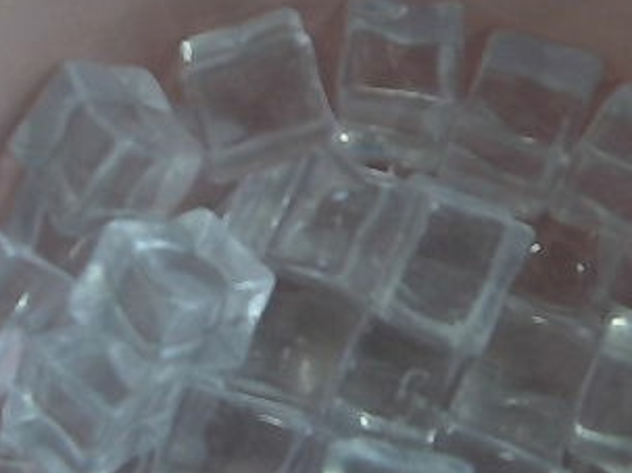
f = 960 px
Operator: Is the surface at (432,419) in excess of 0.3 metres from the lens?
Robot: No.
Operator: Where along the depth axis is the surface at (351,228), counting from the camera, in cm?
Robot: 16.4 centimetres.
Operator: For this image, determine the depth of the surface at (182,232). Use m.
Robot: About 0.159 metres.
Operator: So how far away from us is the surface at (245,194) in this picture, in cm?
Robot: It's roughly 16.0 centimetres from the lens.
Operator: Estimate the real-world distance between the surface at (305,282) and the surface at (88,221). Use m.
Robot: Best guess: 0.038 metres.
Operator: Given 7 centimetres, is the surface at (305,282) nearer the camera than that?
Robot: No.
